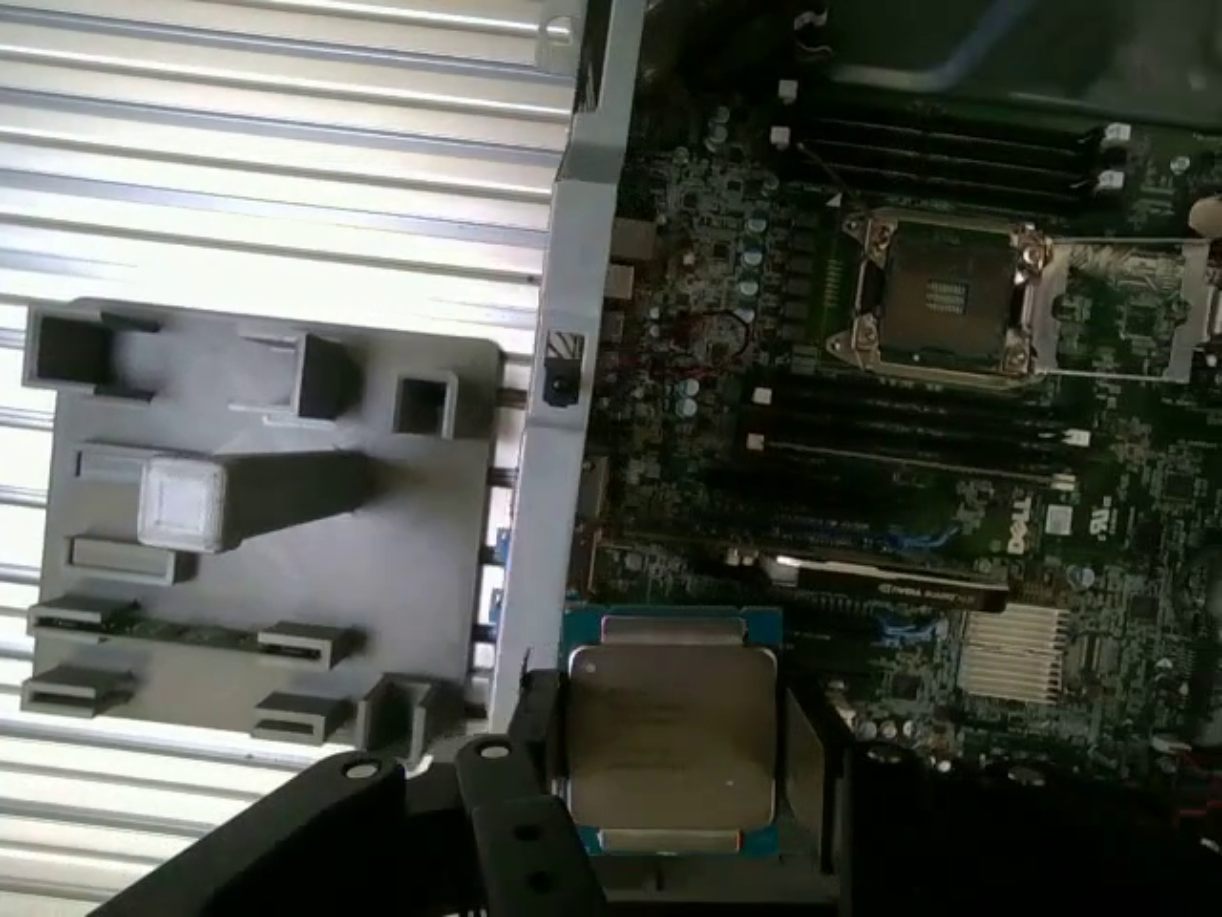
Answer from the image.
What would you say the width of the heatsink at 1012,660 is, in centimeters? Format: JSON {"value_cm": 4.7}
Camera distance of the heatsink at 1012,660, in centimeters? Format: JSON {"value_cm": 34.9}
